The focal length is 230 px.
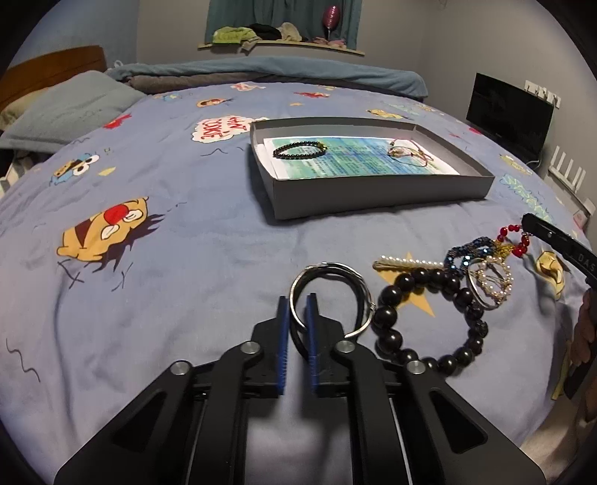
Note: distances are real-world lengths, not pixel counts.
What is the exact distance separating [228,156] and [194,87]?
93.6cm

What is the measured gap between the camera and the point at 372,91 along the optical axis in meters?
1.00

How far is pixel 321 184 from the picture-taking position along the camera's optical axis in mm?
165

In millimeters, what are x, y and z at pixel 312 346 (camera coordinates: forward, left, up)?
(83, -5, -40)

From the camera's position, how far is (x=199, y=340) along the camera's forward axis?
10.0 cm

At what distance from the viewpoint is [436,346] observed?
0.369 feet

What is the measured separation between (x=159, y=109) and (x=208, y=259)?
0.65 meters

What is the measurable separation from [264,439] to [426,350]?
0.10 meters

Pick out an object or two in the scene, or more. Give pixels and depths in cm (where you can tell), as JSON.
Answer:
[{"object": "folded blanket", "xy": [261, 73], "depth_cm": 89.6}, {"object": "thin cord bracelet", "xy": [406, 150]}, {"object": "blue beaded bracelet", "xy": [466, 254]}, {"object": "blue cartoon bedsheet", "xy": [186, 243], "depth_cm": 14.9}, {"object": "large black bead bracelet", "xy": [429, 317]}, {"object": "grey shallow box", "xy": [380, 186], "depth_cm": 17.9}]

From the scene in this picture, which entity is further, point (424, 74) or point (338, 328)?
point (424, 74)

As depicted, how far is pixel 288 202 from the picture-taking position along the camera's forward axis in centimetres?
17.0

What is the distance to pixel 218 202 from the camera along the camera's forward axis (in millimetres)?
195

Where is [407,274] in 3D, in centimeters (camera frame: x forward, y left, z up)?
(13.5, -7.0, -2.1)

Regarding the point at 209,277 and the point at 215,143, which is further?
the point at 215,143

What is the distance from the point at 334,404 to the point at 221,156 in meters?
0.28

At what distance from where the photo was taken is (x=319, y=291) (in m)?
0.13

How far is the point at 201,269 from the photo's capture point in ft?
0.43

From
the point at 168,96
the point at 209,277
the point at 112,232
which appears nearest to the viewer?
the point at 209,277
